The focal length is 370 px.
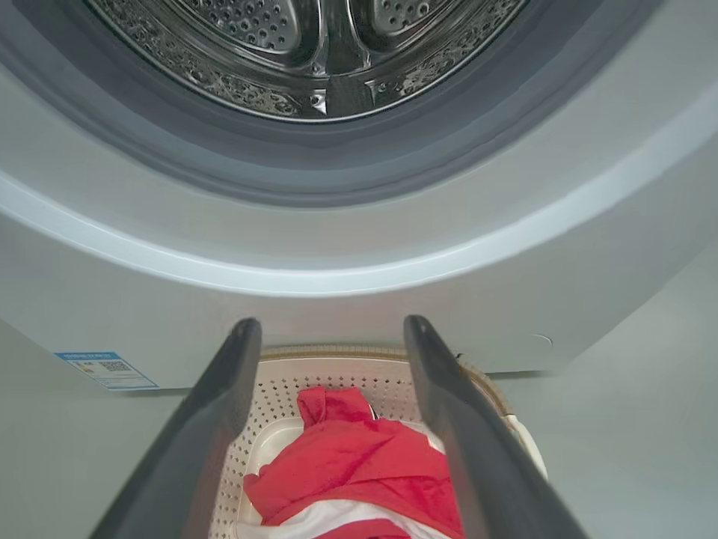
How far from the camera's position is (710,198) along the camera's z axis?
0.728 ft

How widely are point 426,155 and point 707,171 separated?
15.2cm

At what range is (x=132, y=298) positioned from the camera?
9.53 inches

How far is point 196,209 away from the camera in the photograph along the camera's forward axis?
21.2cm

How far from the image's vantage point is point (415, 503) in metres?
0.279

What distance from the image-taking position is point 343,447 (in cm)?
28.8

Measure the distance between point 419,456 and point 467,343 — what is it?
11.5 centimetres

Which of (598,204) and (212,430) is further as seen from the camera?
(598,204)

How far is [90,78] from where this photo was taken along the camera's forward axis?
149 mm

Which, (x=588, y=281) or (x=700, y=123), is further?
(x=588, y=281)

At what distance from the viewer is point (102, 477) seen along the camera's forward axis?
1.162 ft

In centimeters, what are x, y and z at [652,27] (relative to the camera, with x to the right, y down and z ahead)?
(12.5, -10.3, 15.6)

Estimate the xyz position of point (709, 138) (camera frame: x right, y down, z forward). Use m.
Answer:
(0.172, -0.065, 0.185)

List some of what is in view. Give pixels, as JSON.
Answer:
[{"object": "steel perforated drum", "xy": [313, 45]}]

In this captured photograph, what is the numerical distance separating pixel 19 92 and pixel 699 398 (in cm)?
67.1

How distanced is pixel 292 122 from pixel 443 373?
0.199 meters

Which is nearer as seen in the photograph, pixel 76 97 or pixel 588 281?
pixel 76 97

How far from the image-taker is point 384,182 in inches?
8.12
